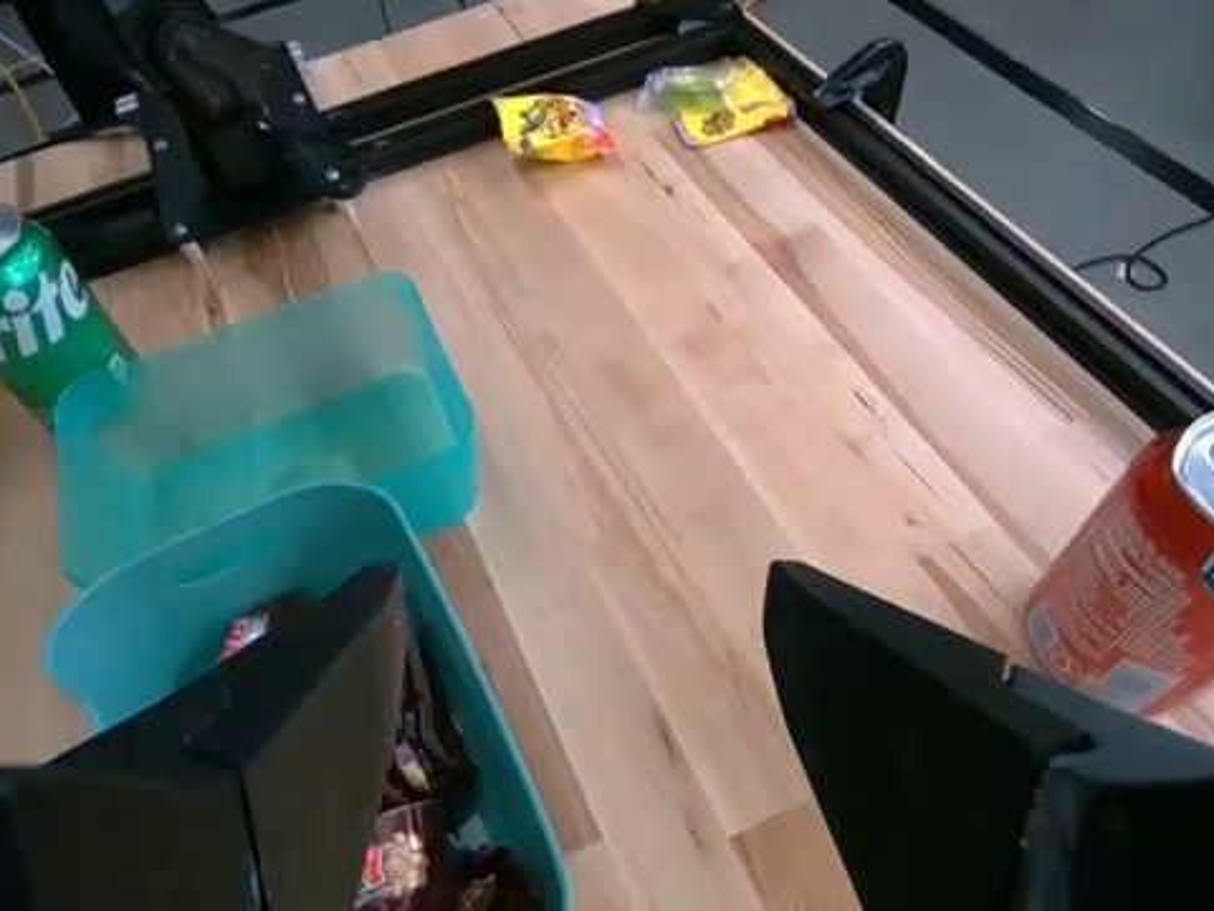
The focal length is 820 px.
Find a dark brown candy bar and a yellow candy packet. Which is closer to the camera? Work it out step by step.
Dark brown candy bar: at (410, 876), depth ≈ 27.2 cm
Yellow candy packet: at (550, 125), depth ≈ 56.1 cm
Compare the depths: 27.2 < 56.1
Closer to the camera: dark brown candy bar
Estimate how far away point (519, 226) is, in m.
0.534
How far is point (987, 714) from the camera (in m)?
0.064
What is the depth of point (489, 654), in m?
0.369
